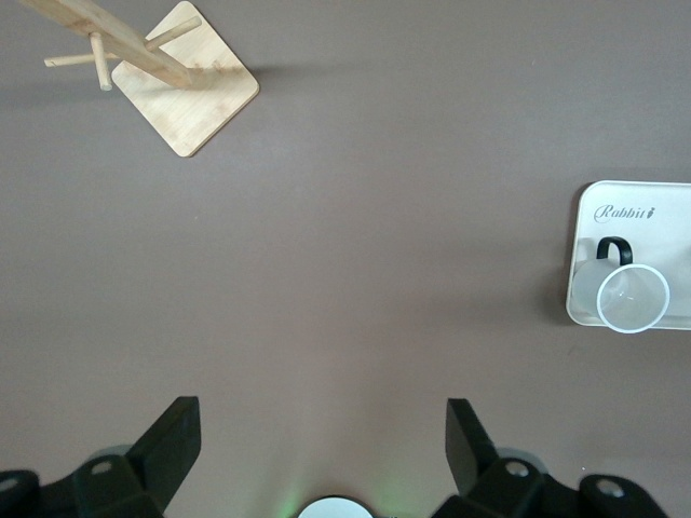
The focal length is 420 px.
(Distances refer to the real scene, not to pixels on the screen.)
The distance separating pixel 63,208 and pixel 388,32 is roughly 56.0cm.
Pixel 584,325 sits 64.5cm from the camera.
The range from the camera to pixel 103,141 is 62.9cm.
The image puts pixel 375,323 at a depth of 66.3cm.
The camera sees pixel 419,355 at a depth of 66.9cm.
